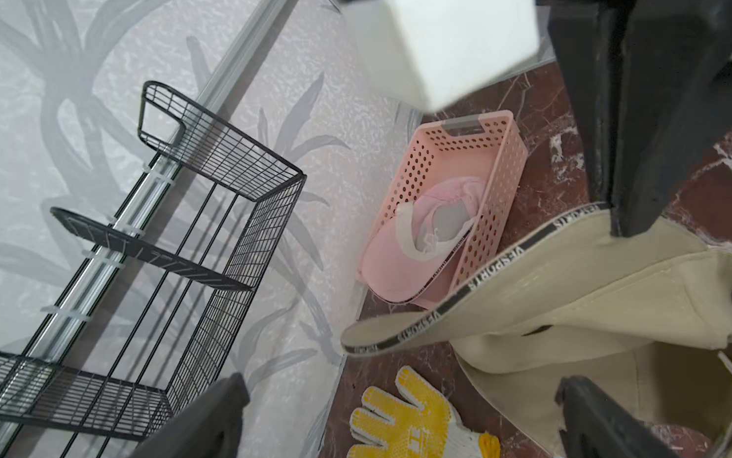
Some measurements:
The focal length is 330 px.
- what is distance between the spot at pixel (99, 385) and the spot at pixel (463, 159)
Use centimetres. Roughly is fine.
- 59cm.
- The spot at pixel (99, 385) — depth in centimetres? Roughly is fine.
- 43cm.
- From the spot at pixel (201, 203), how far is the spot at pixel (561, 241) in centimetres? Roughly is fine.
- 51cm.
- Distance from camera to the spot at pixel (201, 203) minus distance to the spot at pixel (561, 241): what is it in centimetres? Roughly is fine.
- 40cm.
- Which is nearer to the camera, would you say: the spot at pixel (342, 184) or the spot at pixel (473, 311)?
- The spot at pixel (473, 311).
